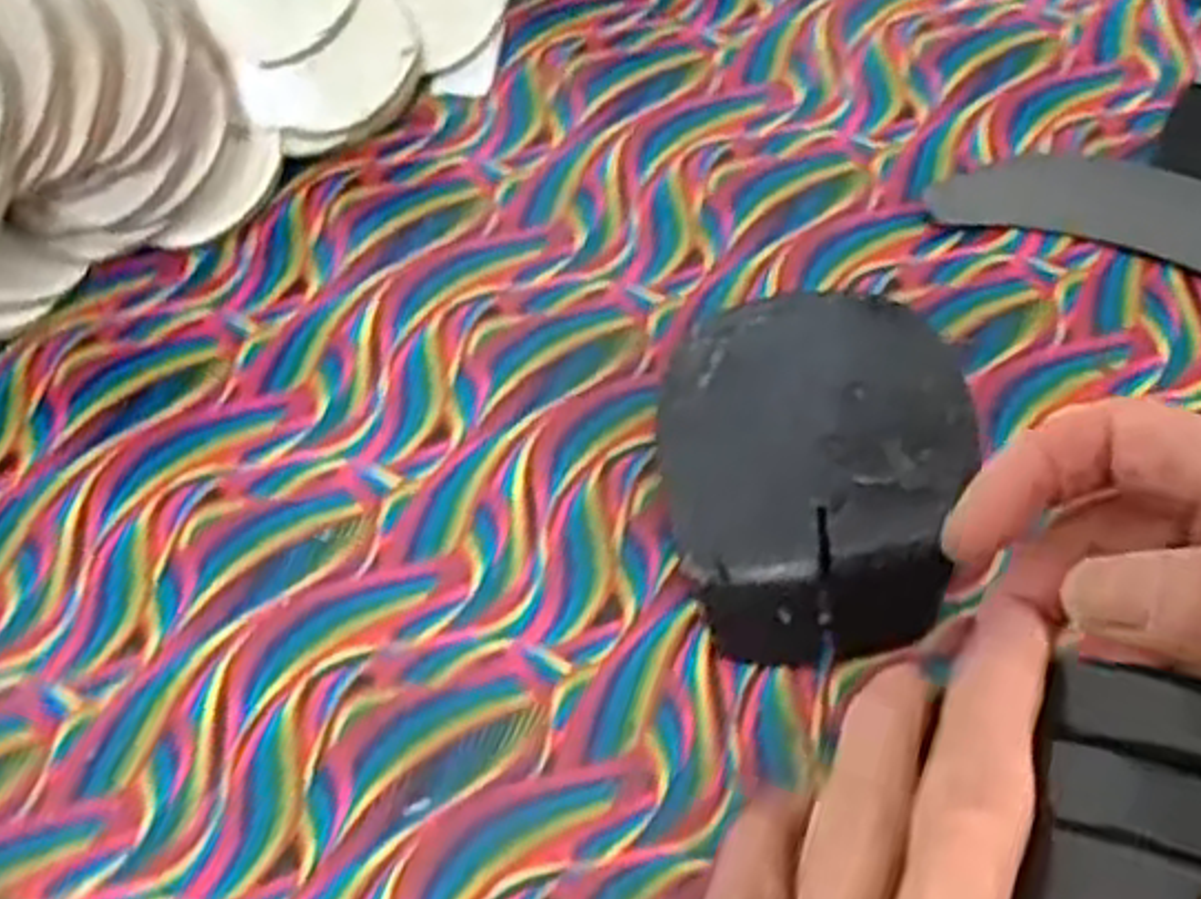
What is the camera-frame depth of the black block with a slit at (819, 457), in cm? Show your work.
Edges: (812, 292), (812, 667)
Real size across the view ≈ 10.6 cm
Apparent size = 667 - 292 = 375 px
Focal length ≈ 1350 px
Depth = focal length * real size / apparent size = 1350 * 10.6 / 375 = 38.2 cm
